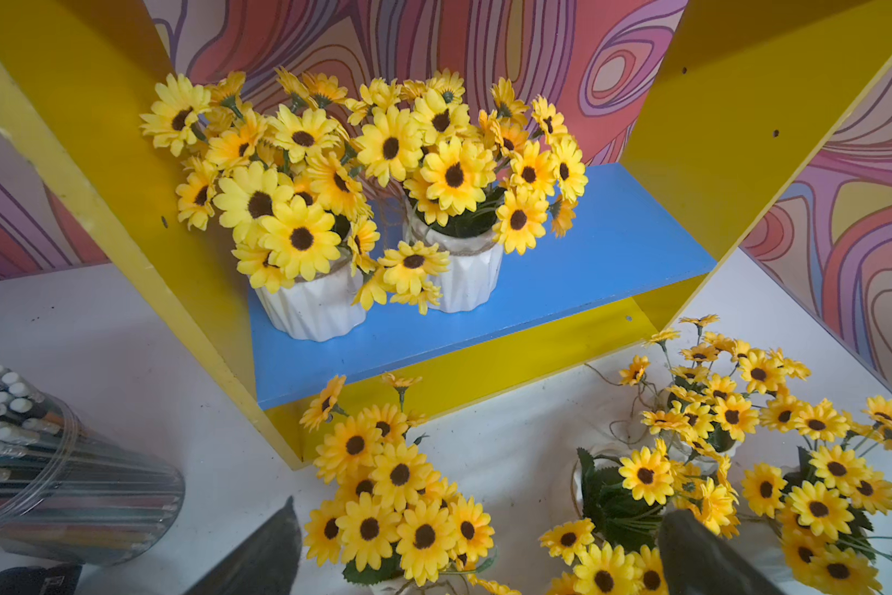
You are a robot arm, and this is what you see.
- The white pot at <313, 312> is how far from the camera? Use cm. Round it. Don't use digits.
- twenty-seven centimetres
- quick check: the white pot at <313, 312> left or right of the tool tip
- left
